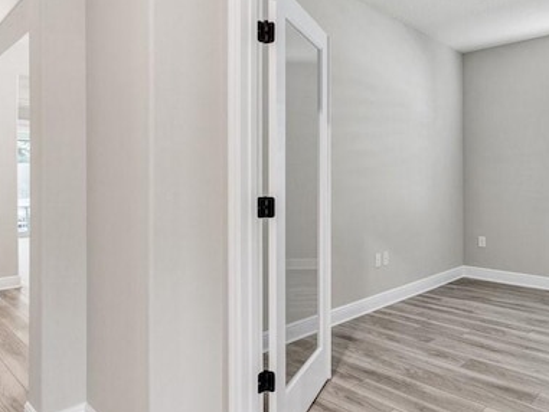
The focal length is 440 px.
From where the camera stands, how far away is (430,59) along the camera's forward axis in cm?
450

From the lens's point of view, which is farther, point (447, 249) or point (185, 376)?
point (447, 249)

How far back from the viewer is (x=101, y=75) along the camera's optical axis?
192 cm

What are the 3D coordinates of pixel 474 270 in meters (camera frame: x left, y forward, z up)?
(-2.32, 4.98, -0.74)

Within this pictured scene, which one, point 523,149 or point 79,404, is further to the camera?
point 523,149

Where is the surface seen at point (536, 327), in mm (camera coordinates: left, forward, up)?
(-2038, 3328, -942)

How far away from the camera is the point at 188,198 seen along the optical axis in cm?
171

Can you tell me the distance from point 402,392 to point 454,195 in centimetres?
307

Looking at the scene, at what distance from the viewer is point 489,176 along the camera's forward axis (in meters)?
4.84

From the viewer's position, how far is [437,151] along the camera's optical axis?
183 inches

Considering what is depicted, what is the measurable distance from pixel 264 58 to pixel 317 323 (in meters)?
1.41

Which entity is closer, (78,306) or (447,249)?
(78,306)

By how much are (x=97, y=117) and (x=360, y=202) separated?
92.1 inches

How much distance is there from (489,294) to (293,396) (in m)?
3.03

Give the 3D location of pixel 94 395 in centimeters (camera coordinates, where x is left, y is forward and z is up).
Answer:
(78, 206, -82)

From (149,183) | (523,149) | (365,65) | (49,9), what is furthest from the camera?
(523,149)

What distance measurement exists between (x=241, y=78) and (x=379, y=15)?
269 centimetres

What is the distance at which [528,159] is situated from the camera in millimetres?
4514

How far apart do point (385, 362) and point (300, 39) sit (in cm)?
200

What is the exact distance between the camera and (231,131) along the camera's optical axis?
174 cm

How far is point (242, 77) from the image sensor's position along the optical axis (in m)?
1.70

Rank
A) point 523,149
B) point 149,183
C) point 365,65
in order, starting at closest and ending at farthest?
point 149,183
point 365,65
point 523,149

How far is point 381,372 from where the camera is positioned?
2.66 metres
